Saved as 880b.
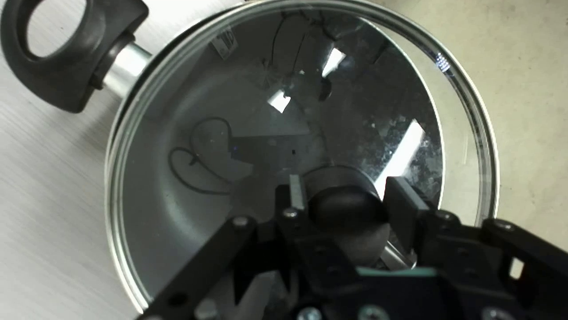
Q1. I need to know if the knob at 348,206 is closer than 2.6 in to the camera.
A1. No.

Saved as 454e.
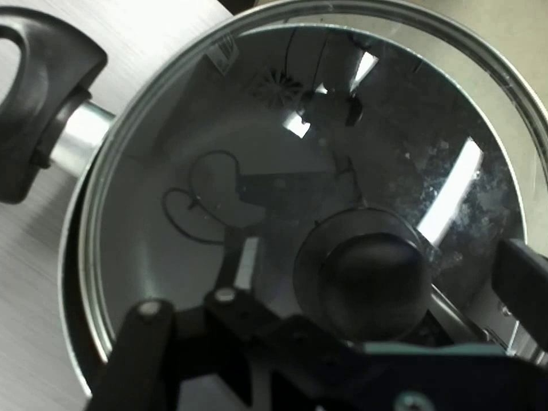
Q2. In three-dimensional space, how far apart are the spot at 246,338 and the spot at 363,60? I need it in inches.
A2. Roughly 6.2 in in a straight line.

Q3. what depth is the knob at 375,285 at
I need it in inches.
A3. 5.9 in or so.

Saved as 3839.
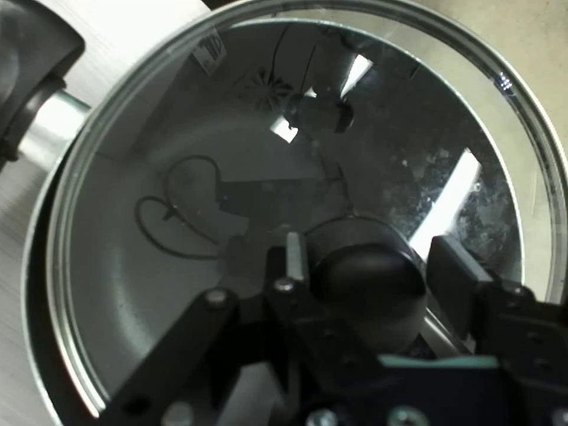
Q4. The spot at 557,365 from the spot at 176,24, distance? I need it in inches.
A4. ~10.7 in

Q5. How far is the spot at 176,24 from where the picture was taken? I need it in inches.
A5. I'd estimate 11.0 in.

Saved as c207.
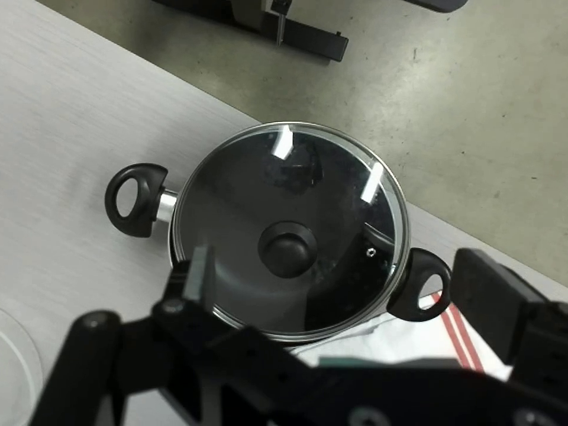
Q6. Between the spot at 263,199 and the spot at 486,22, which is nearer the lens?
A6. The spot at 263,199 is nearer the lens.

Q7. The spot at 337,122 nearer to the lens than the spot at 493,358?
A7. No.

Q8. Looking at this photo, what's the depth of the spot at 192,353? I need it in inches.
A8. I'd say 3.8 in.

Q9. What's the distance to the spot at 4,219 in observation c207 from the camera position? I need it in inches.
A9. About 21.3 in from the camera.

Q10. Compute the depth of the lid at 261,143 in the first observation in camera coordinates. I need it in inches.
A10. About 8.2 in.

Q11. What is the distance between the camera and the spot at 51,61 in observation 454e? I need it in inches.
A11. It's roughly 7.2 in from the lens.

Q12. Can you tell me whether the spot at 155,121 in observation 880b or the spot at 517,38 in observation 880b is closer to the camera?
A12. The spot at 155,121 in observation 880b, it seems.

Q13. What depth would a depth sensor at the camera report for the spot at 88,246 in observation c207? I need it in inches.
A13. Roughly 21.8 in.

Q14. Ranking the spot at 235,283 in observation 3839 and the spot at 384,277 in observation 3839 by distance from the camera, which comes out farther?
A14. The more distant is the spot at 235,283 in observation 3839.

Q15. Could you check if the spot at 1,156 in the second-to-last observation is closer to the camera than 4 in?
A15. No.

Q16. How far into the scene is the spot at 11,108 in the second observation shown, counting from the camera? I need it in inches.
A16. Roughly 7.1 in from the viewpoint.

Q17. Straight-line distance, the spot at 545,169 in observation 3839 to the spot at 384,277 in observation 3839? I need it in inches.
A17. 4.4 in or so.

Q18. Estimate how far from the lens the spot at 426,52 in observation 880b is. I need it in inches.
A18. 8.2 in or so.

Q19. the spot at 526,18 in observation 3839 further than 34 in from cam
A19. Yes.

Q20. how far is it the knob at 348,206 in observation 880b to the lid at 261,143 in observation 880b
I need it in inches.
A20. I'd say 3.0 in.

